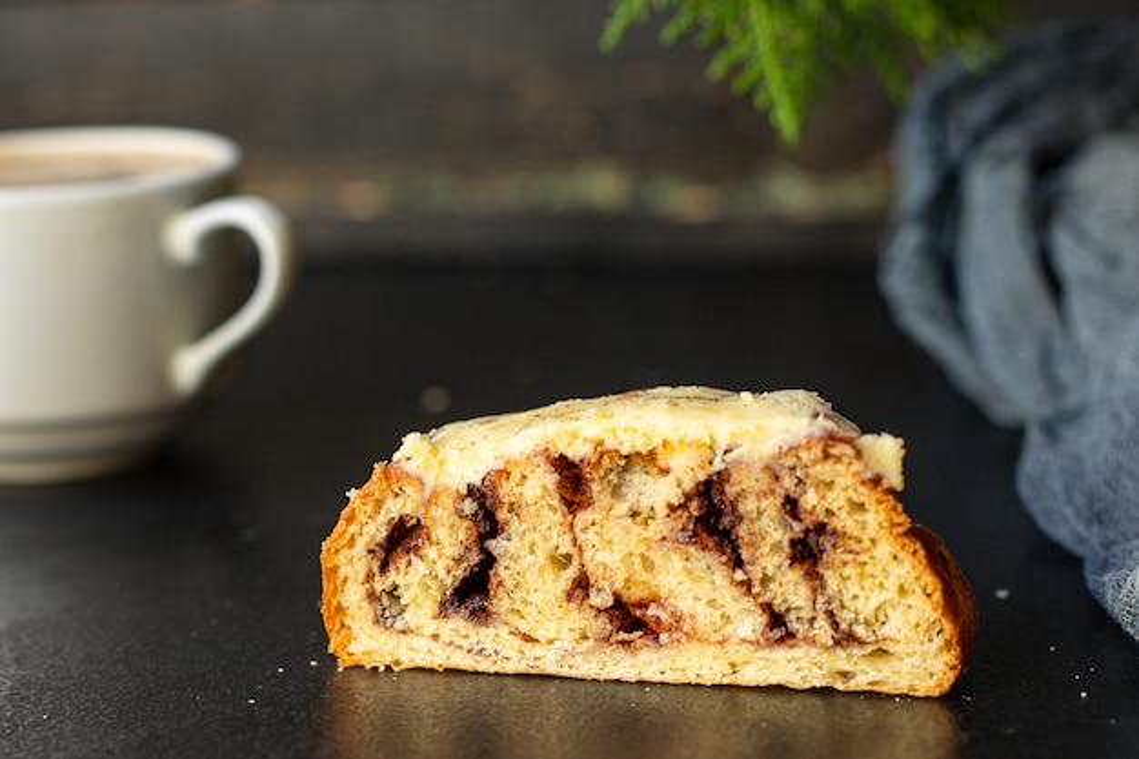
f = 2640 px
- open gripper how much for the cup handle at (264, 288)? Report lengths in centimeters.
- About 2.8 cm across.
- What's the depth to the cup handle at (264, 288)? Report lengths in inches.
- Around 22.6 in.
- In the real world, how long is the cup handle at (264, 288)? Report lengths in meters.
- around 0.044 m
